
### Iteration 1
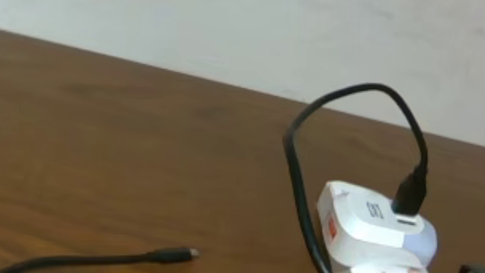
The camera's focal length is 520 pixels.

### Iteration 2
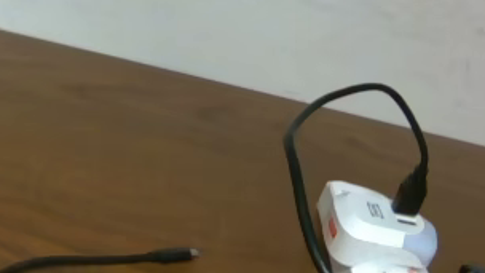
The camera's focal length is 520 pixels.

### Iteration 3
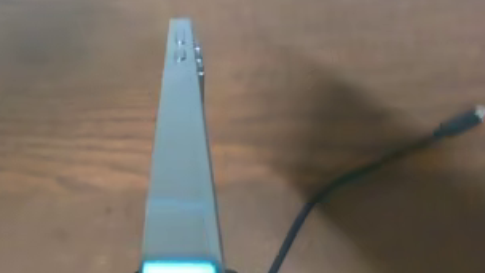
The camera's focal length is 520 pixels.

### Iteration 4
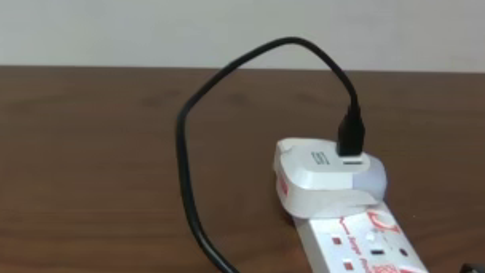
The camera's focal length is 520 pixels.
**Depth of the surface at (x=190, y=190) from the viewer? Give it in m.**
about 0.393 m

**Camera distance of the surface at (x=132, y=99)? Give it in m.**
about 0.523 m

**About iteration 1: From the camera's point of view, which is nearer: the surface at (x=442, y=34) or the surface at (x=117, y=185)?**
the surface at (x=117, y=185)

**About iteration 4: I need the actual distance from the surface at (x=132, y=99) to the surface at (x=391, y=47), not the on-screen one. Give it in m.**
about 0.324 m

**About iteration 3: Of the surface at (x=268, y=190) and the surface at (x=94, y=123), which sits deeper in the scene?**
the surface at (x=94, y=123)

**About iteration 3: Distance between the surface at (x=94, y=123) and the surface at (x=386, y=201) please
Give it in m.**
about 0.230 m

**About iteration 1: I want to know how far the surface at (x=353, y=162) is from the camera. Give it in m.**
about 0.543 m

